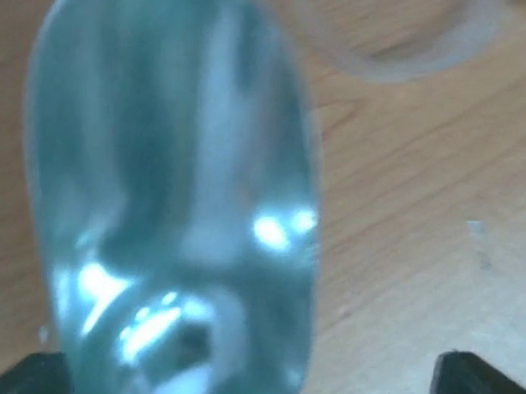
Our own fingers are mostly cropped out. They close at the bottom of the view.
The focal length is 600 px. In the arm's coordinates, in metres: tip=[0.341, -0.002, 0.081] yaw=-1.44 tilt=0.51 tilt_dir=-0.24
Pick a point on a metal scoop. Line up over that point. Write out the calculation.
Metal scoop: pixel (172, 218)
Where the gripper would land: (219, 336)
Offset right in the image ≈ -0.011 m
Offset up in the image ≈ 0.027 m
Image right, in the arm's axes = (cos(yaw), sin(yaw)) = (cos(-1.44), sin(-1.44)) = (0.130, -0.991)
Image up, in the arm's axes = (-sin(yaw), cos(yaw)) = (0.991, 0.130)
Move = offset right * image right + offset up * image up = -0.011 * (0.130, -0.991) + 0.027 * (0.991, 0.130) = (0.025, 0.014) m
Target = tip + move = (0.341, -0.002) + (0.025, 0.014) = (0.366, 0.012) m
Distance to move = sqrt(0.025^2 + 0.014^2) = 0.029 m
Lined up before the move (within 0.02 m)? 0.029 >= 0.02, so no
